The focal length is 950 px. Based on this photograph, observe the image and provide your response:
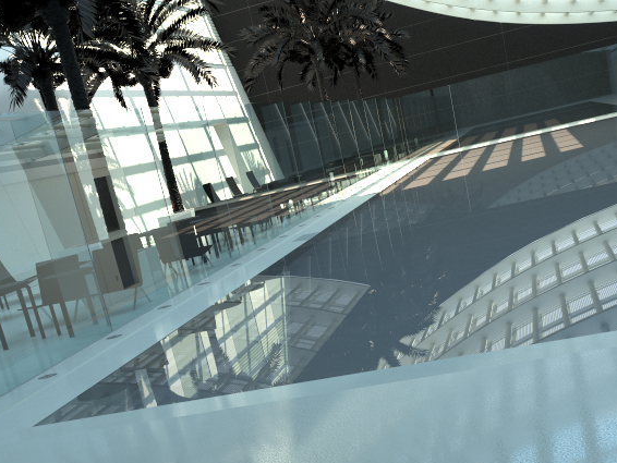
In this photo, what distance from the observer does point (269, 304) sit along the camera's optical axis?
1130 cm

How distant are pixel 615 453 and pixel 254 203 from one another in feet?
48.4

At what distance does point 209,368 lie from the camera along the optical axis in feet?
27.5

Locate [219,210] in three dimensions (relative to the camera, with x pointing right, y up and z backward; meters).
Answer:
(-1.51, 0.33, -16.60)

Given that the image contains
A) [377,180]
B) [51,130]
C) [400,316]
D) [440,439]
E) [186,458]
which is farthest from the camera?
[377,180]

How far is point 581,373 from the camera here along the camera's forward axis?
559cm

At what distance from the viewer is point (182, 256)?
14.5 metres

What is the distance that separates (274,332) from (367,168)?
901 inches

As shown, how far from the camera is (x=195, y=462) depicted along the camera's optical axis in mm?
5507

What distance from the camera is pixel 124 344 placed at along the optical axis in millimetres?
10635

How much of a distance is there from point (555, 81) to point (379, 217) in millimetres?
24482

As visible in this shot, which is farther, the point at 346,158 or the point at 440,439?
the point at 346,158

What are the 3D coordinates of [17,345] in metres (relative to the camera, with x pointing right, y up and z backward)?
(-2.94, -1.14, -9.56)

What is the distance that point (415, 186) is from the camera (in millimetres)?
25713

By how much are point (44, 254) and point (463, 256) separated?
4863 mm

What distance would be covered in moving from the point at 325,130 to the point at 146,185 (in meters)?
13.2

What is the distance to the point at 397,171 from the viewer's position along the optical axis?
3561 centimetres

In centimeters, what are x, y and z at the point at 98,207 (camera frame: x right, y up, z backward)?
(-261, 28, -1210)

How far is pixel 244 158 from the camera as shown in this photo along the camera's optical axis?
18679 mm

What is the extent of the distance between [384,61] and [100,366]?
36.0m

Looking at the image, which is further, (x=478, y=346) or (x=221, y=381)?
(x=221, y=381)

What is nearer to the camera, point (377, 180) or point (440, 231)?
point (440, 231)

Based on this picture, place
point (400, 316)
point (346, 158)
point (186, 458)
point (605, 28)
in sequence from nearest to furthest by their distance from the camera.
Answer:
point (186, 458)
point (400, 316)
point (346, 158)
point (605, 28)
